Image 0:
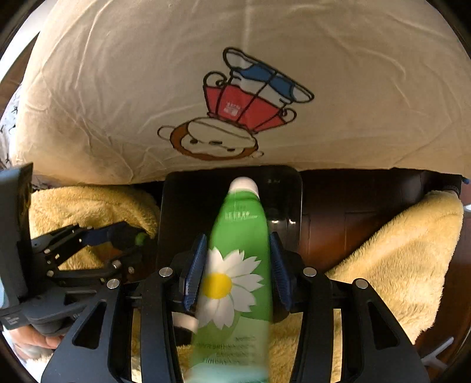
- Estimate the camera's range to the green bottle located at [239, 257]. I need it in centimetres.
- About 9.9 centimetres
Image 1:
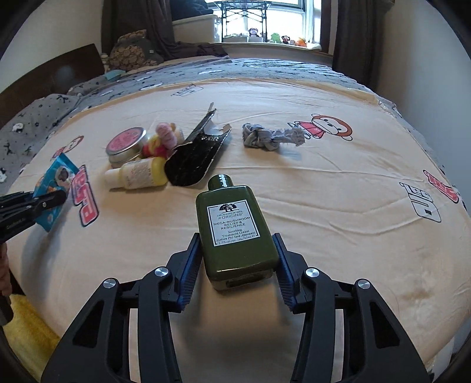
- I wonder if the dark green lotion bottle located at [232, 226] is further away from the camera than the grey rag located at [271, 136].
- No
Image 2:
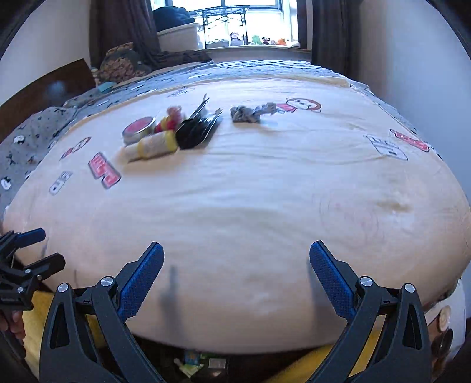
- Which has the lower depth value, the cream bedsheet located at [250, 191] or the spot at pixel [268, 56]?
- The cream bedsheet located at [250, 191]
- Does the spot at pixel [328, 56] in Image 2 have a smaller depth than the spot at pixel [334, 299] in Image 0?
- No
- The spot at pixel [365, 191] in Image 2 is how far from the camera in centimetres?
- About 15.4 centimetres
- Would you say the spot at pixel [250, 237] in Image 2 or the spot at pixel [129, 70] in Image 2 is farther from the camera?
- The spot at pixel [129, 70] in Image 2
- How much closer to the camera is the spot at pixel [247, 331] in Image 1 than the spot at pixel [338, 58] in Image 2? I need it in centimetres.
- 94.7 centimetres
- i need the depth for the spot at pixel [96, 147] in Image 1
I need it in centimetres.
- About 26.4 centimetres
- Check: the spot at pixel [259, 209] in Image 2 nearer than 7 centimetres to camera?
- No
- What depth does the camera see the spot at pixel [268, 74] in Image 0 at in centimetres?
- About 6.9 centimetres
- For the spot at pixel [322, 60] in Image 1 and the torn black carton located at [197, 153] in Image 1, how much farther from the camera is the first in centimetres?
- About 90.5 centimetres
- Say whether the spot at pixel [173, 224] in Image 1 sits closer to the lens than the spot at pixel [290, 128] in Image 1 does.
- Yes
